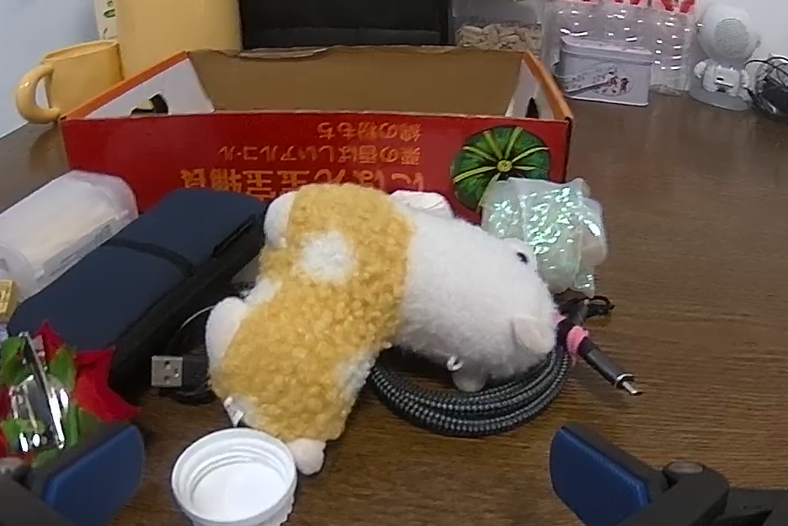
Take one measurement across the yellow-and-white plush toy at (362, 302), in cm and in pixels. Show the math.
Real size ≈ 12.0 cm
Edge pixels: (210, 376), (496, 238)
Apparent size = sqrt((496 - 210)^2 + (376 - 238)^2) = 318 px
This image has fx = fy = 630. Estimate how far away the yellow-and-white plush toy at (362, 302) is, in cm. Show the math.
Depth = focal length * real size / apparent size = 630 * 12.0 / 318 = 23.8 cm
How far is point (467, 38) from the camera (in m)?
0.662
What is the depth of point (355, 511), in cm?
20.3
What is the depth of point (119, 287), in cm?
25.7
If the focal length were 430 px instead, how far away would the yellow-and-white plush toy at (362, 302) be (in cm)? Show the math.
Depth = focal length * real size / apparent size = 430 * 12.0 / 318 = 16.2 cm
